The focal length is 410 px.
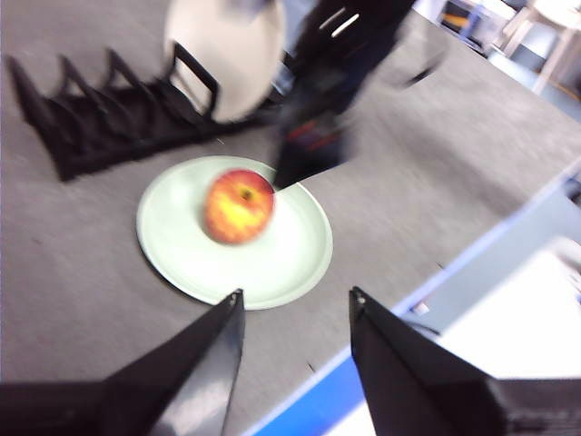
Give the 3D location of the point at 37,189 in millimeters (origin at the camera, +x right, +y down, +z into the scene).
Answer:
(-266, -30, 425)

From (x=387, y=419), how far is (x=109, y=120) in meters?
0.485

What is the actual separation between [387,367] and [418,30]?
3.398ft

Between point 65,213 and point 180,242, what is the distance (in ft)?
0.381

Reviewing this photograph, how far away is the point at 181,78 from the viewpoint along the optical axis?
570 millimetres

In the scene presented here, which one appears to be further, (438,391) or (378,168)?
(378,168)

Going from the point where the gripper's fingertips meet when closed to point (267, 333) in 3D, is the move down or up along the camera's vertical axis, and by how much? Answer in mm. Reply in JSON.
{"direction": "down", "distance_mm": 82}

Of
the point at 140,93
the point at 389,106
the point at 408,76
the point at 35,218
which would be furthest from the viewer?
the point at 408,76

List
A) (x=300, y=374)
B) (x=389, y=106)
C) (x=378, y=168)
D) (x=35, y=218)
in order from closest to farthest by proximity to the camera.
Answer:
(x=300, y=374)
(x=35, y=218)
(x=378, y=168)
(x=389, y=106)

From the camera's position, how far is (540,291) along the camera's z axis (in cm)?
52.7

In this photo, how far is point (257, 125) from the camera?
587 mm

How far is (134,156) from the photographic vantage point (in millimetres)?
479

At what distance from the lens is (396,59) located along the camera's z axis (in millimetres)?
842

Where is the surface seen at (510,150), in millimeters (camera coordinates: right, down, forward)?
(374, -119, 727)

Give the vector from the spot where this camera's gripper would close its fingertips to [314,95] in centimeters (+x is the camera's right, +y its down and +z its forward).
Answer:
(1.4, -12.7, 20.5)

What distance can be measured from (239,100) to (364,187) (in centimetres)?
20.1

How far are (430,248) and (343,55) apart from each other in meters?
0.288

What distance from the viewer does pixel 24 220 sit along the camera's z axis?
0.399m

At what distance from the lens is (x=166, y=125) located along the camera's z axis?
1.718ft

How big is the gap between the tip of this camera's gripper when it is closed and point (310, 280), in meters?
0.291

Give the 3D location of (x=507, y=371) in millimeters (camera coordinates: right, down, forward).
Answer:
(221, 161, 437)

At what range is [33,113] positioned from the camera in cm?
43.6

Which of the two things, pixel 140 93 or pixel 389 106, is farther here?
pixel 389 106

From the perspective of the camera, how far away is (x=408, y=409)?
8.3 cm

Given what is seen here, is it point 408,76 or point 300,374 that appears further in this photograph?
point 408,76

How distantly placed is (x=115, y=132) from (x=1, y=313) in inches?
9.06

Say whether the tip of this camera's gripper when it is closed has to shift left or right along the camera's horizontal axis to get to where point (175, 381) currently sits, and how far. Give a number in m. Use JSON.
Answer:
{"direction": "left", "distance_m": 0.023}
